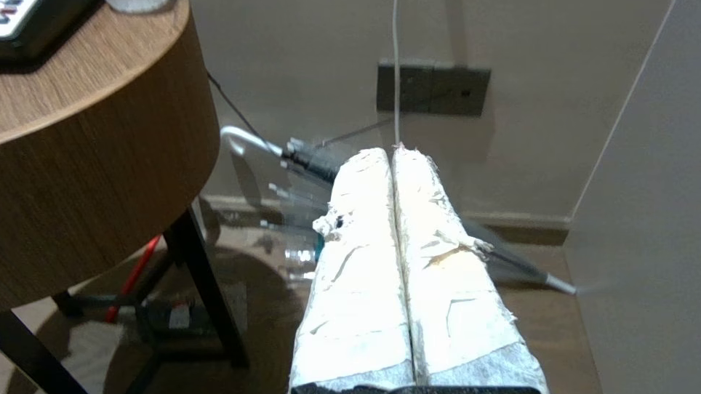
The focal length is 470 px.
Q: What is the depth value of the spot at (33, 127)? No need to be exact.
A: 0.31 m.
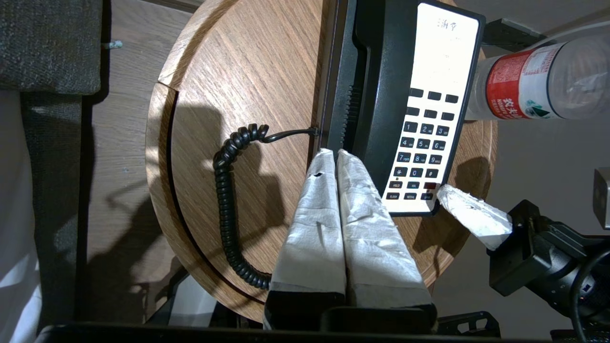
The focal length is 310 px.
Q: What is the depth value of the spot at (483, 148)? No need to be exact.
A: 0.40 m.
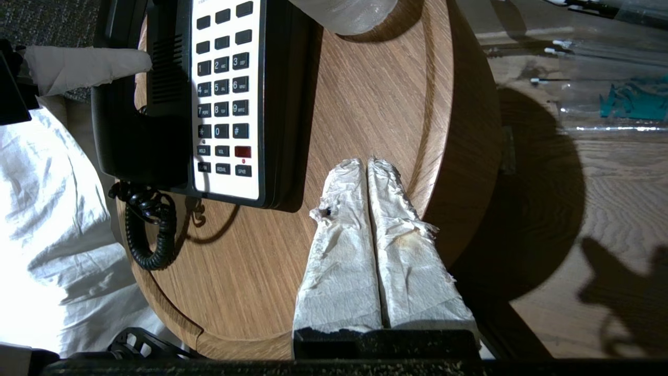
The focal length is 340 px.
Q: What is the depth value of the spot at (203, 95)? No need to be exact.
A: 0.24 m.
